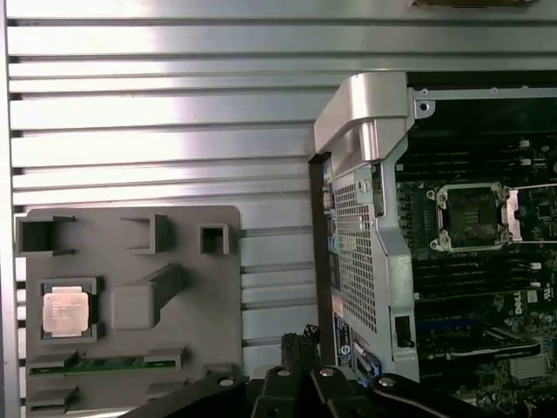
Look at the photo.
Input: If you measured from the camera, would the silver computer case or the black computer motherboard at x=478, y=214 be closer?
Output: the silver computer case
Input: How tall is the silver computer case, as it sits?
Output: 6.7 inches
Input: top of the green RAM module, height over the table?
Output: 1.1 inches
